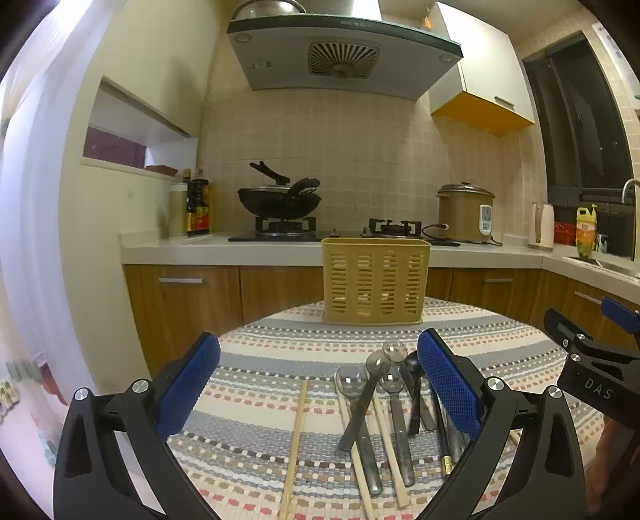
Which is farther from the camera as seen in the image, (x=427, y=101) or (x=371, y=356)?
(x=427, y=101)

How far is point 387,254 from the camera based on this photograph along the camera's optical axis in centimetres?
39.0

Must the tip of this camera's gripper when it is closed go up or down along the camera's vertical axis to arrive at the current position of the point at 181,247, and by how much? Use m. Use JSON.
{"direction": "up", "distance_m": 0.081}

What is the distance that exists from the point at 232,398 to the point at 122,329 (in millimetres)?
603

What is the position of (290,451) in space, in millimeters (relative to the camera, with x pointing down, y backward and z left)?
(167, -172, 26)

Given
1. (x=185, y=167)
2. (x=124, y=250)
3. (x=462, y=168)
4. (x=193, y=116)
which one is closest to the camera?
(x=124, y=250)

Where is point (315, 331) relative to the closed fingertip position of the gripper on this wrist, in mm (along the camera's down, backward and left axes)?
(78, -280, 7)

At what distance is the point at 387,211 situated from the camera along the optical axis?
119.2cm

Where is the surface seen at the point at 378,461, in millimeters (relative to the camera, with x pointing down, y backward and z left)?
(169, -159, -51)

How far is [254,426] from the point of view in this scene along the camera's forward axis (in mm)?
202

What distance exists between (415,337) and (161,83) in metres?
1.152

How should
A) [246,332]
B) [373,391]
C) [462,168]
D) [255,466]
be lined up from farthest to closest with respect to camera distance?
[462,168] → [246,332] → [373,391] → [255,466]

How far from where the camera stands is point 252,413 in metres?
0.221

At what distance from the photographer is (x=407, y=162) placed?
45.10 inches

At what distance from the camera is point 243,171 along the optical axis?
111.3cm

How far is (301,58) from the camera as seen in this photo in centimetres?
79.4

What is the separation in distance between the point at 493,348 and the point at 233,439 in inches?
14.99

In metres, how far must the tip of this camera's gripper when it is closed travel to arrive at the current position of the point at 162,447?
0.100

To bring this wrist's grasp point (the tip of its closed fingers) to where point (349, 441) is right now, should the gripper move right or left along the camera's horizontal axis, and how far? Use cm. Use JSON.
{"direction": "right", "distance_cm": 2.6}

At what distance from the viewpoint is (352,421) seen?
0.202 metres

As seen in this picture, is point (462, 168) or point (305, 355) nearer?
point (305, 355)

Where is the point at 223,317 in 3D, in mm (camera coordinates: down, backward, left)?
(146, -641, 269)

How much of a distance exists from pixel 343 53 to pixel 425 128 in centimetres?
62.2

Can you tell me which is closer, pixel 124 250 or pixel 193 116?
pixel 124 250

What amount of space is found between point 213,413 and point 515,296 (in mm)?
963

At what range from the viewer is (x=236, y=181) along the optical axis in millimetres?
1121

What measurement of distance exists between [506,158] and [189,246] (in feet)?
5.614
